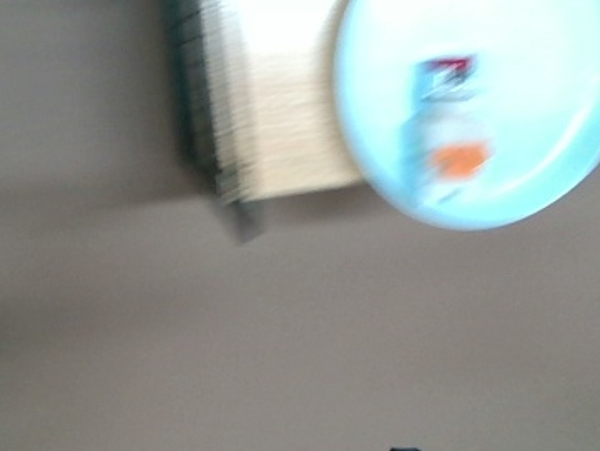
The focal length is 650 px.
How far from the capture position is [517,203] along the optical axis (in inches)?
16.06

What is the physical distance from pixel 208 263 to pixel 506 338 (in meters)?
0.30

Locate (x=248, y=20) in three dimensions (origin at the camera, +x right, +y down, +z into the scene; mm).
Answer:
(-28, -111, 346)

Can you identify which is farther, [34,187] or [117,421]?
[117,421]

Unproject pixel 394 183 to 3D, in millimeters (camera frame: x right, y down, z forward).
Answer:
(54, -24, 381)

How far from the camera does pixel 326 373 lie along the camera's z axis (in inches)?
23.60

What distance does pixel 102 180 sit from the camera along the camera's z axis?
19.63 inches

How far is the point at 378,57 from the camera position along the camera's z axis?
36.7 centimetres

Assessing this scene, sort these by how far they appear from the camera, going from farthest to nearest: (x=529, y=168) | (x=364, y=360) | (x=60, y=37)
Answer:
(x=364, y=360), (x=60, y=37), (x=529, y=168)

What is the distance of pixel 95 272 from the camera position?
0.52 m

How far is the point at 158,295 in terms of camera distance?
1.755 feet

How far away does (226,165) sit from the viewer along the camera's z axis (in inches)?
14.27

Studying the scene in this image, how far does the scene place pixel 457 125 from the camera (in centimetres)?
36.9

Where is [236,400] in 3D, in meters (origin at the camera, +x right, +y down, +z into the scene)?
(-0.058, 0.158, 0.580)

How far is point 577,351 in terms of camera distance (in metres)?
0.67

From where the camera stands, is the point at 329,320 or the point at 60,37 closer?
the point at 60,37

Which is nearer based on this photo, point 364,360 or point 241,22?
point 241,22

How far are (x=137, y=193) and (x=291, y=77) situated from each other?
0.20 m

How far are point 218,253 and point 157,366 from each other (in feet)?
0.37

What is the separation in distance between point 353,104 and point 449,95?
57mm

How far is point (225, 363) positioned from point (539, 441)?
0.35 m

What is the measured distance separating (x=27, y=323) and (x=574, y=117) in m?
0.43

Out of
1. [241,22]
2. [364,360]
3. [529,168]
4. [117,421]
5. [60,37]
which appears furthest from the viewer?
[364,360]
